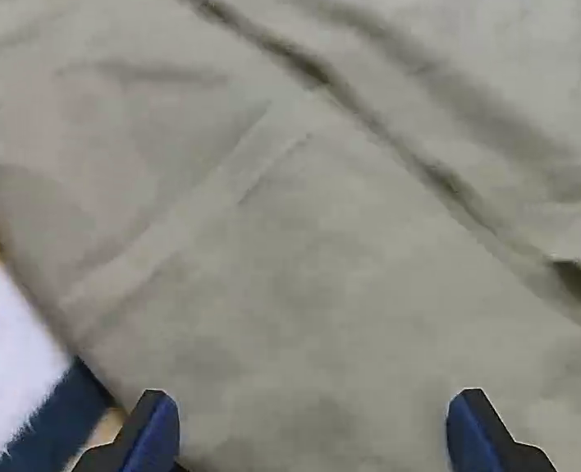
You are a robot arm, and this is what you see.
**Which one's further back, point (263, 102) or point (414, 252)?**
point (263, 102)

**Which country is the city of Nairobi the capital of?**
Nairobi is the capital of Kenya.

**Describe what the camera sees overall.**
A greyish-beige cloth fills most of the view, with a long seam or fold running diagonally across it. Two dark gripper fingers poke in at the bottom, and something white and dark blue shows at the lower left. The picture is somewhat blurry.

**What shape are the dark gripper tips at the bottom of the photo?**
They are narrow at the top with rounded ends and widen toward the bottom edge.

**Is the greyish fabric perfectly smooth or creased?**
Creased, with some folds

